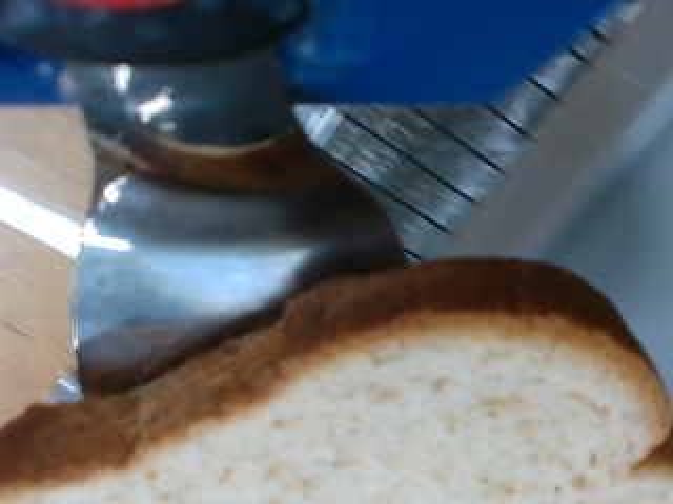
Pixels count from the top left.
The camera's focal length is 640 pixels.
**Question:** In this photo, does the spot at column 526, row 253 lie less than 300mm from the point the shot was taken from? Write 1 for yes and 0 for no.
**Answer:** 1

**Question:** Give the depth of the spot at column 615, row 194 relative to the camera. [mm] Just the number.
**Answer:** 157

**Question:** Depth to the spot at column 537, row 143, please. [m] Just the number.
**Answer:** 0.162

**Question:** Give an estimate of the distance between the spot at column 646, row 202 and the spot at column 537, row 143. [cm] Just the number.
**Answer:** 3.0

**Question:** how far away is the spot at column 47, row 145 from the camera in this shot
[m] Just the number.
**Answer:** 0.386

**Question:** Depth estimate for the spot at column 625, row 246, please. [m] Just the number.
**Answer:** 0.165

